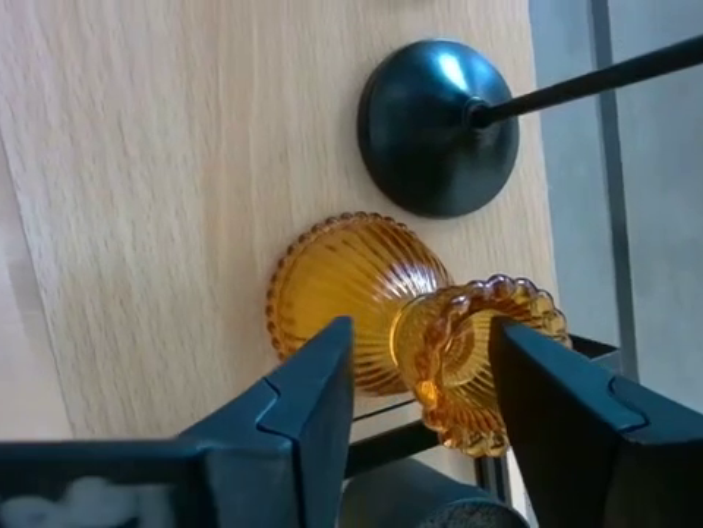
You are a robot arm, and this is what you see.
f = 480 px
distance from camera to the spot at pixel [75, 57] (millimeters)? 149 mm.
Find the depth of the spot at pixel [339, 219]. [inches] 6.9 in.
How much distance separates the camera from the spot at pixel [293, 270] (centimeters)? 16.7 cm.
